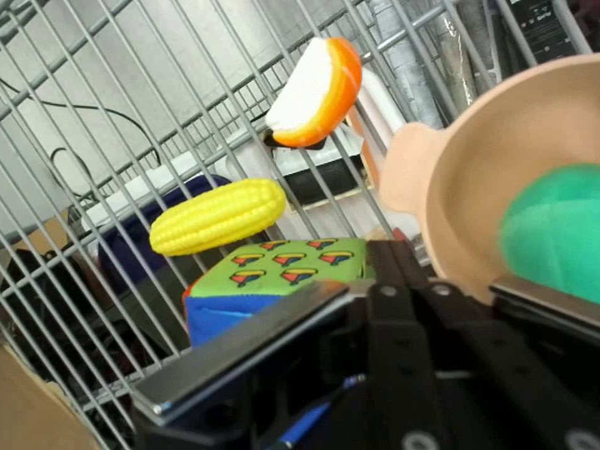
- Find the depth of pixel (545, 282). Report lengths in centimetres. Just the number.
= 18.2
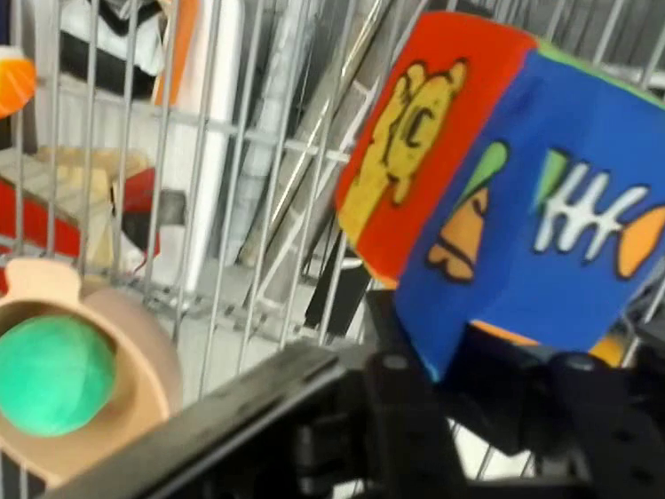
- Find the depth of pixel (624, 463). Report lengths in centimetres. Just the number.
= 8.9
